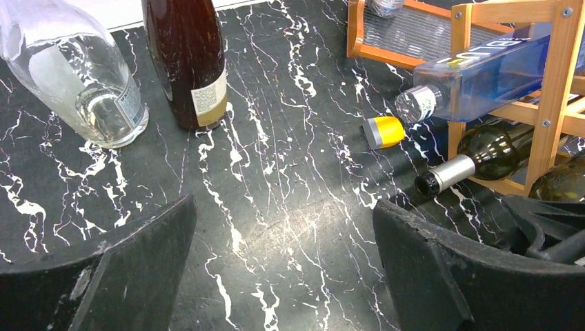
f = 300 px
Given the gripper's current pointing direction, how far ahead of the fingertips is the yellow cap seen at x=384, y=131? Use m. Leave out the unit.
0.231

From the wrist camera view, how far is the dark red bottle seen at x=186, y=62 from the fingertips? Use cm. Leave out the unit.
19.9

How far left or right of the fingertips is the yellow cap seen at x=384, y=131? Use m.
0.141 right

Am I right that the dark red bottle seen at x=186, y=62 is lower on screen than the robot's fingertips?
no

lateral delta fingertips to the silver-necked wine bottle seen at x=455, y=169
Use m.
0.197 right

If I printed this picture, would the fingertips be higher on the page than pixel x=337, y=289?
yes

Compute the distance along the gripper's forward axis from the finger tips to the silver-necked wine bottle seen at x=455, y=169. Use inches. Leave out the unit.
5.4

